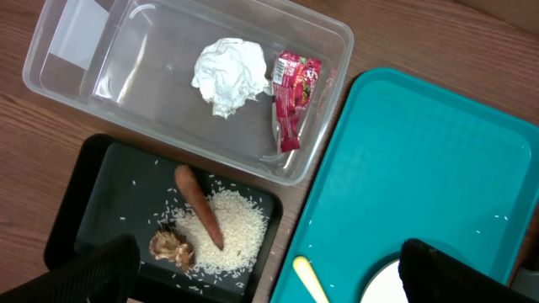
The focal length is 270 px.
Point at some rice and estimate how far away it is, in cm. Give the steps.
Position in the image: (240, 218)
Opposite edges: (210, 196), (240, 270)
Size in pixels = √((240 - 210)² + (270 - 196)²) = 80 px
Real size ≈ 11.2 cm
Depth = focal length × real size / size in pixels = 270 × 11.2 / 80 = 37.8 cm
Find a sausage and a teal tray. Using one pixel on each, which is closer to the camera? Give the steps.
Sausage: at (189, 188), depth ≈ 36.0 cm
Teal tray: at (427, 176), depth ≈ 39.7 cm
Compare the depths: 36.0 < 39.7
Closer: sausage
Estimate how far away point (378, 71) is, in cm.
39.1
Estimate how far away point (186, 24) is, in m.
0.39
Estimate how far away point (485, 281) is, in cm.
6.4
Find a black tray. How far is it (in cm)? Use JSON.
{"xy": [104, 198], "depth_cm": 38.1}
